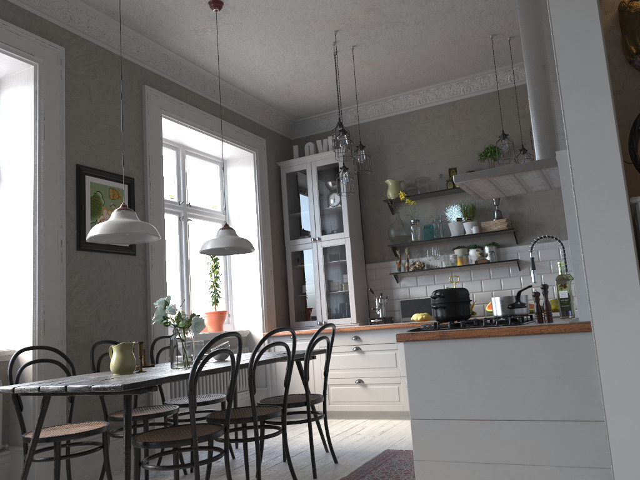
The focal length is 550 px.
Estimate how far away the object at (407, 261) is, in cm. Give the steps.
Opposite edges: (407, 248), (406, 271)
Actual span: about 25.0 cm
Apparent span = sqrt((407 - 406)^2 + (271 - 248)^2) = 23 px
Distance = focal length * actual span / apparent span = 550 * 25.0 / 23 = 597.8 cm
